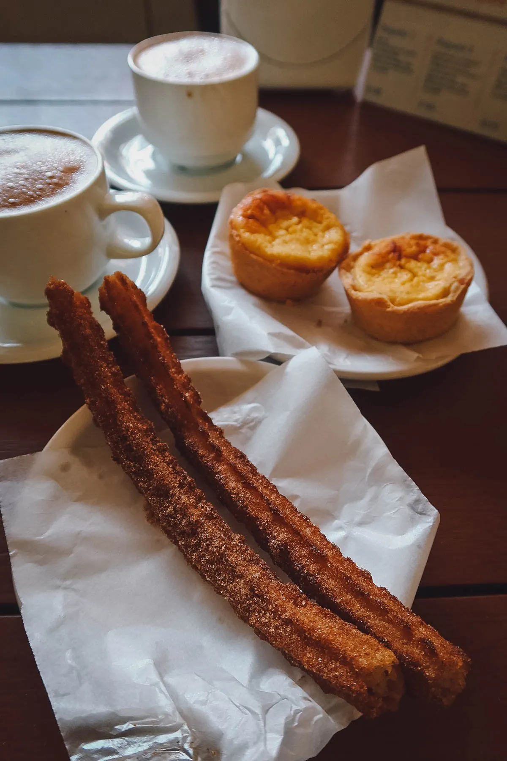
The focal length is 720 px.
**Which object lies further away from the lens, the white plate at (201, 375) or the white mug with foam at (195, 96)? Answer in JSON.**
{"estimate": "white mug with foam"}

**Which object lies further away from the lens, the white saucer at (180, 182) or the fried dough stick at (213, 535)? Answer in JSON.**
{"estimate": "white saucer"}

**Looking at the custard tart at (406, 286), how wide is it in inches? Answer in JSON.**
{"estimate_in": 2.7}

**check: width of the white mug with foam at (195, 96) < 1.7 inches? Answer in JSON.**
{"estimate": false}

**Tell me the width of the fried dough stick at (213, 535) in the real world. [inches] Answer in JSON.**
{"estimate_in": 0.8}

